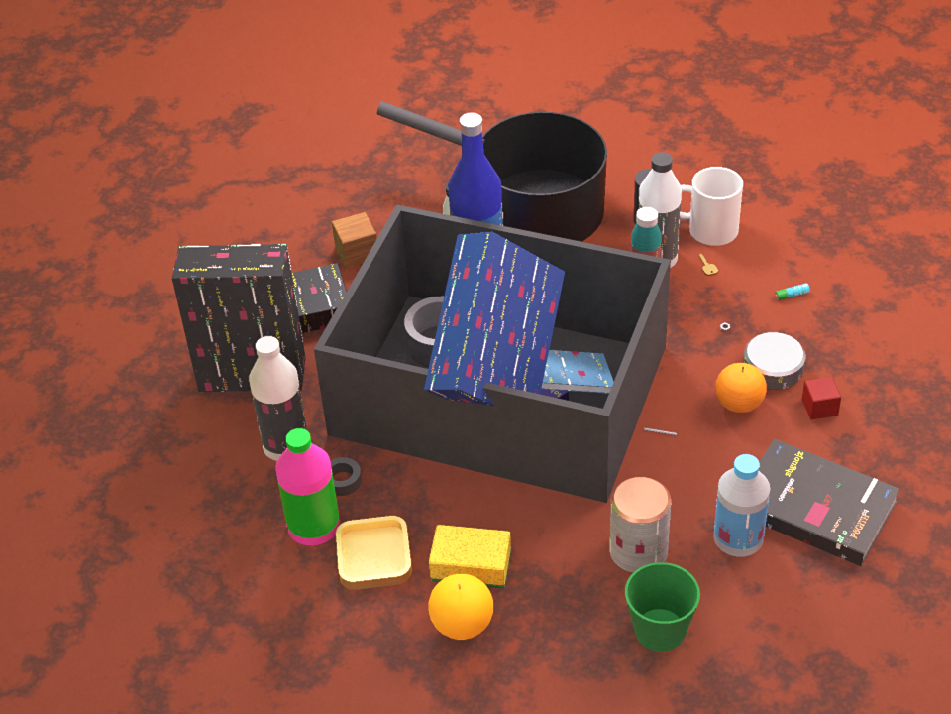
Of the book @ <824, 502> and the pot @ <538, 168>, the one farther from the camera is the pot.
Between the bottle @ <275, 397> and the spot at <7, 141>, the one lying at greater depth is the spot at <7, 141>.
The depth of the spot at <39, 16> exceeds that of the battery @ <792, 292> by 0.6 meters.
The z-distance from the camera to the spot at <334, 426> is 2.3 meters.
